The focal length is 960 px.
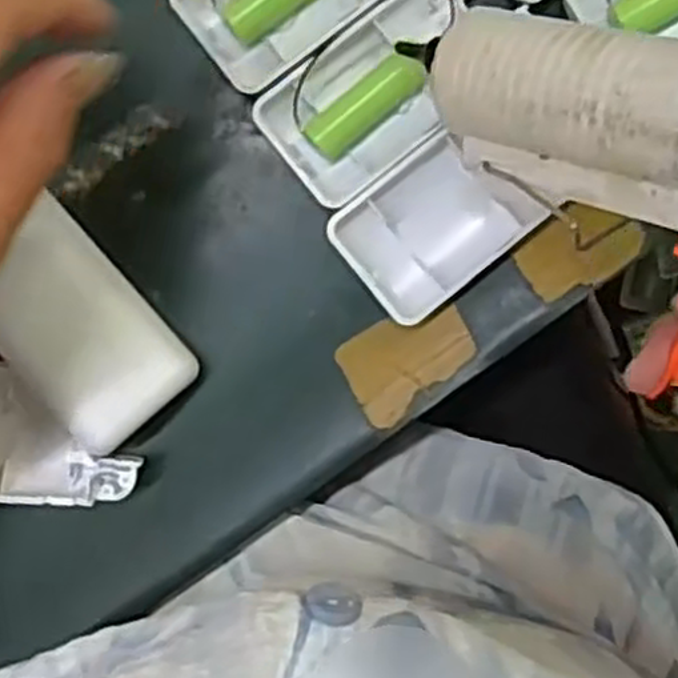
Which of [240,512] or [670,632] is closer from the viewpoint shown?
[240,512]

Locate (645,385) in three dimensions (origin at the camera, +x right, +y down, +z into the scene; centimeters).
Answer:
(9.1, 1.4, 28.3)

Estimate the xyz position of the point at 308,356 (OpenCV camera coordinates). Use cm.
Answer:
(-1.0, 0.5, 33.9)

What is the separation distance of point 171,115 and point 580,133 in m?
0.150

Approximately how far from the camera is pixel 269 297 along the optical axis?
339mm

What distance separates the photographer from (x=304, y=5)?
1.053 feet

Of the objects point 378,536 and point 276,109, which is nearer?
point 276,109

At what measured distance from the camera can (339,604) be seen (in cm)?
22.9

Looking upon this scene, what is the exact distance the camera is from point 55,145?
237mm

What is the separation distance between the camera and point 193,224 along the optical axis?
0.339 metres

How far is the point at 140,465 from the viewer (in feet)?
1.087

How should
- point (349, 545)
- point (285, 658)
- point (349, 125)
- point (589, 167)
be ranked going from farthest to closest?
point (349, 545) → point (349, 125) → point (589, 167) → point (285, 658)

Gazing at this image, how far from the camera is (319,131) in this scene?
0.320m

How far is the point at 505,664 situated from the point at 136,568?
15.3 cm

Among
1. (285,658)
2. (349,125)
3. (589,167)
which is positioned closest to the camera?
(285,658)

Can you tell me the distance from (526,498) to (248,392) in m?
0.125

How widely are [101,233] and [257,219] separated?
2.09 inches

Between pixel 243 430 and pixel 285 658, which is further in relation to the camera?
pixel 243 430

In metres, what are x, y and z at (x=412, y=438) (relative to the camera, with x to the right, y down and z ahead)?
(0.031, 0.041, 0.405)

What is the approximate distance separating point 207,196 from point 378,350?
0.080 meters

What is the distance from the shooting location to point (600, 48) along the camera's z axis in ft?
0.812

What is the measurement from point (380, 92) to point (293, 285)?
0.073 meters

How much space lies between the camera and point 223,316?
1.117 ft
